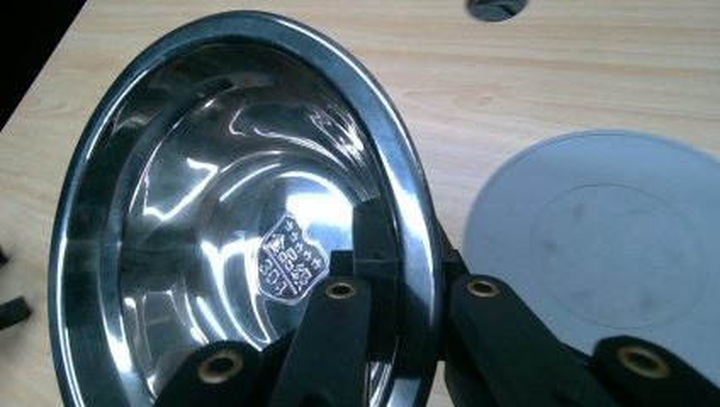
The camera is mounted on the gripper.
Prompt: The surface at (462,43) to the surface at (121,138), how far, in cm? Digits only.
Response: 25.0

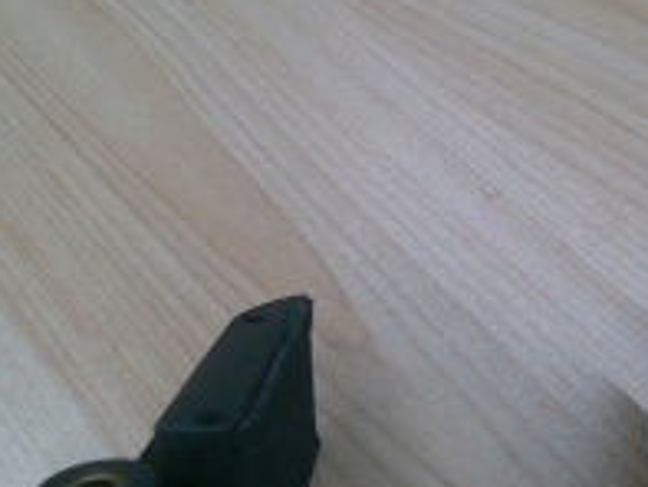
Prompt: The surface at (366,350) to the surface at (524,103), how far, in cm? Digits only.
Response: 6.3

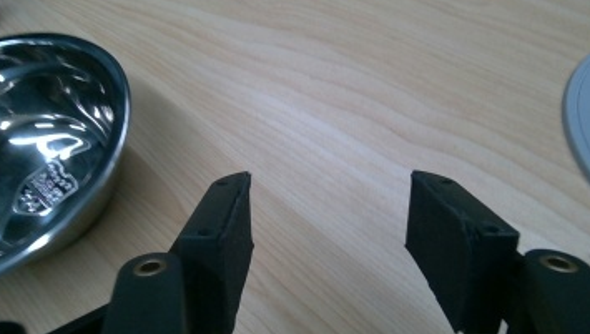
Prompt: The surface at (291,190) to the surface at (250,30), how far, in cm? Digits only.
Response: 12.4

